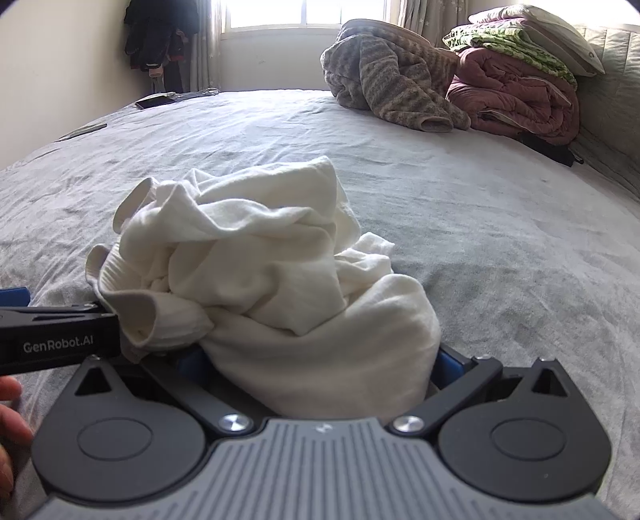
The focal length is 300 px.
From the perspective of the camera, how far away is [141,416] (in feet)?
0.171

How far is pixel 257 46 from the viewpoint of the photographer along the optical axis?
189.7 cm

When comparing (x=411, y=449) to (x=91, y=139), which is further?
(x=91, y=139)

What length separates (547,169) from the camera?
48.6cm

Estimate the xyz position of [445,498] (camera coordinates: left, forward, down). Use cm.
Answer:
(-2.1, 3.5, 3.9)

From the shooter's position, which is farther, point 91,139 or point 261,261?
point 91,139

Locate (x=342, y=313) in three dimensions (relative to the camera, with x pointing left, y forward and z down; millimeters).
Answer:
(-7, 104, 16)

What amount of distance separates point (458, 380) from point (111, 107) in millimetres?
2491

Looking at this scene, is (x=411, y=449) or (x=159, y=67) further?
(x=159, y=67)

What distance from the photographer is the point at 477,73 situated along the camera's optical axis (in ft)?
2.264

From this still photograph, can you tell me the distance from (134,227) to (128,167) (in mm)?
359

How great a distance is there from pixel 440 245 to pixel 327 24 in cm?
255.1

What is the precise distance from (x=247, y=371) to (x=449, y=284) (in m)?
0.141

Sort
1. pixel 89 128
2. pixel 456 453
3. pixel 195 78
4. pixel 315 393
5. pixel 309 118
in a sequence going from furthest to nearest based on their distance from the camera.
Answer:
pixel 195 78 > pixel 89 128 > pixel 309 118 > pixel 315 393 > pixel 456 453

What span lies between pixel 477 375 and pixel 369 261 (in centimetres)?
6.5

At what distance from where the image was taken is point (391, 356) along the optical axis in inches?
3.89

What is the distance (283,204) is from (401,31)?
3.039 ft

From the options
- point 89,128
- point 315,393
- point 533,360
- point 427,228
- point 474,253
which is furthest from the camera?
point 89,128

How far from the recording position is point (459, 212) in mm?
270

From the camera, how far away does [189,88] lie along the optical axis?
1.995 meters

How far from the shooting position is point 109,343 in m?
0.091

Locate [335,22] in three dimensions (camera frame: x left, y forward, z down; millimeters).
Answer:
(-113, 1873, -2046)

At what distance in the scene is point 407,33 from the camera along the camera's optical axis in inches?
26.92
